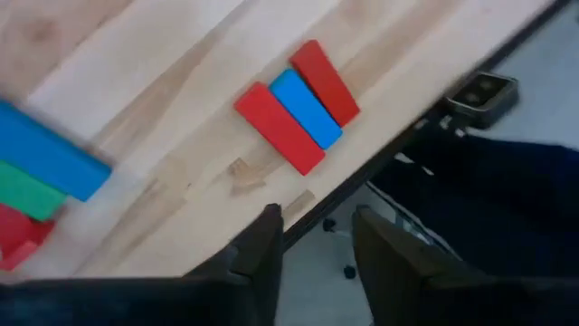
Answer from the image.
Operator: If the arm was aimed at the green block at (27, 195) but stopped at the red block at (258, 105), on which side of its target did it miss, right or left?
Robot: right
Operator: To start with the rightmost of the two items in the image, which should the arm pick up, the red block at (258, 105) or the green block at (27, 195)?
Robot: the red block
